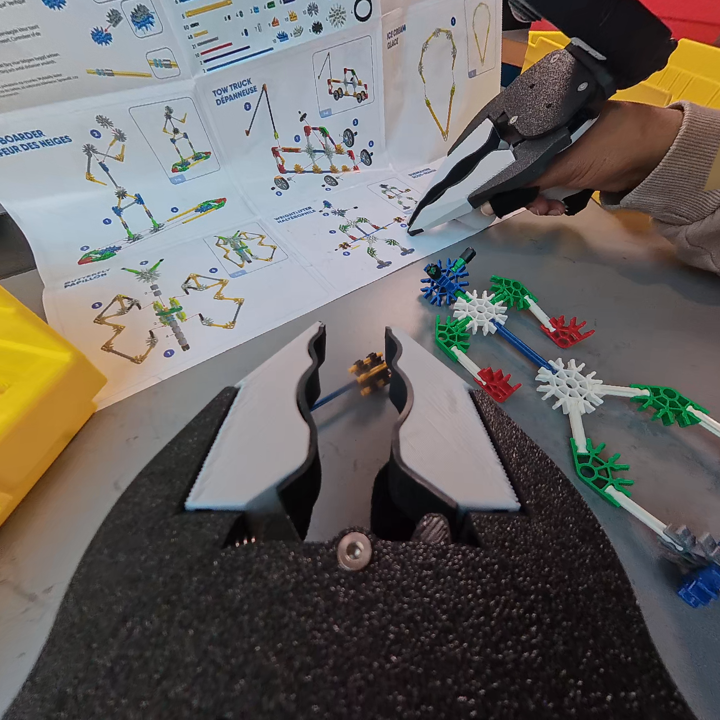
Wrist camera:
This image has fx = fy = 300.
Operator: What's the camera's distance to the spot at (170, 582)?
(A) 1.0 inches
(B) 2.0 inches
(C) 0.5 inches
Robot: (B)
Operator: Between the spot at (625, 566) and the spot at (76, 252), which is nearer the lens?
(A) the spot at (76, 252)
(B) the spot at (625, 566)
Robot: (B)
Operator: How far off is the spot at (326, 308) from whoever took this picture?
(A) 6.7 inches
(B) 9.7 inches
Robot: (B)
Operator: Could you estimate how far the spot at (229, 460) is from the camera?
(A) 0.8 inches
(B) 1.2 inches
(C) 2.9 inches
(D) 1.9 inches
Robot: (C)
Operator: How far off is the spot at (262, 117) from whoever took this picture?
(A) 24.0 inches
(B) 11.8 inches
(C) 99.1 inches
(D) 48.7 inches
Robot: (B)
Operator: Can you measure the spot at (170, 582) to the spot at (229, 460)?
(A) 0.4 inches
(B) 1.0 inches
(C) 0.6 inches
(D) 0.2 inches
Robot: (B)
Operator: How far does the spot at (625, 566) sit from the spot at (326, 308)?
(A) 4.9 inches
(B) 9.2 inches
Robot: (B)
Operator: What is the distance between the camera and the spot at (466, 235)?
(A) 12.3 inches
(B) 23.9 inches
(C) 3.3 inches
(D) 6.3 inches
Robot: (A)
